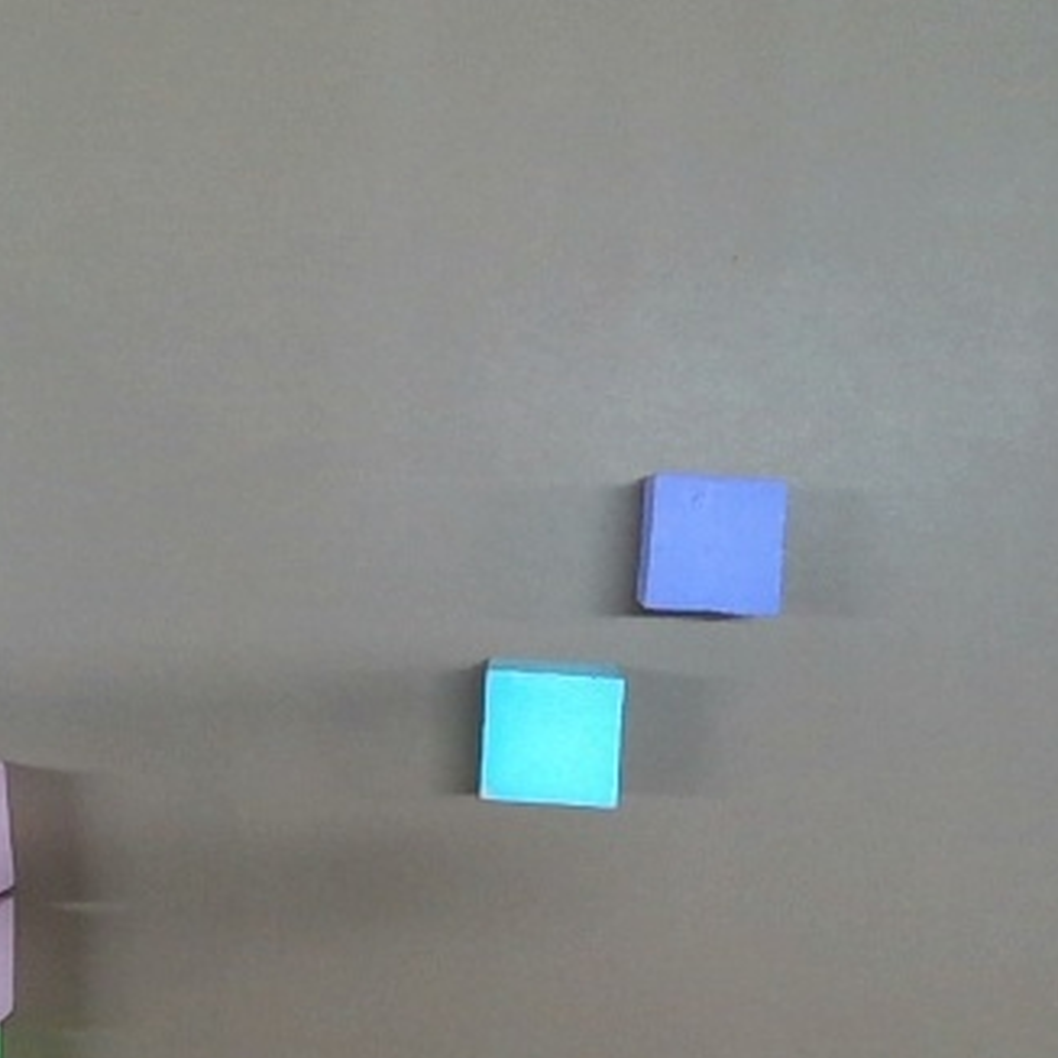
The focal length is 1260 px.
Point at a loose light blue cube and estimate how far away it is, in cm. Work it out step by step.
Pixel: (558, 739)
Opposite edges: (481, 731), (623, 738)
Size in the image = sqrt((623 - 481)^2 + (738 - 731)^2) = 142 px
True size ≈ 6.3 cm
Depth = focal length * true size / size in the image = 1260 * 6.3 / 142 = 55.9 cm
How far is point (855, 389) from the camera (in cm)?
59.9
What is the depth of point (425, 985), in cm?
62.7
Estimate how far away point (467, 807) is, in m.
0.618
